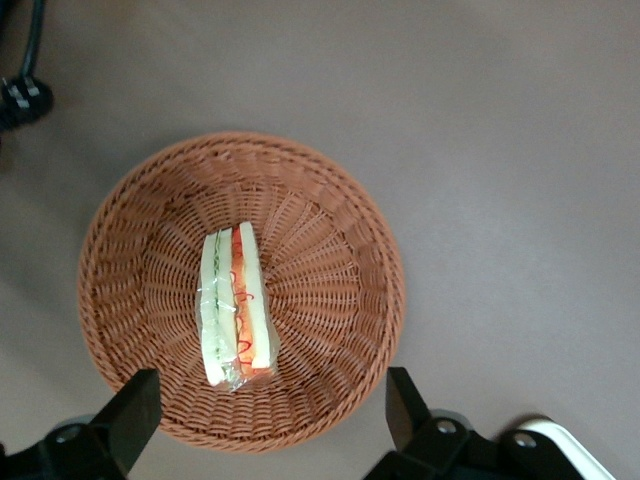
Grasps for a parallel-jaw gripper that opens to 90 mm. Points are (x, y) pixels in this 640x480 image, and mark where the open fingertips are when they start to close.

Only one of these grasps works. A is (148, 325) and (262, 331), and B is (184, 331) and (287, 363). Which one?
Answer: B

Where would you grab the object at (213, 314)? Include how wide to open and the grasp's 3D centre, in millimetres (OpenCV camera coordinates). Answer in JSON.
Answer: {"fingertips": [[176, 329], [291, 323]], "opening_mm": 89, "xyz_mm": [-69, 63, 301]}

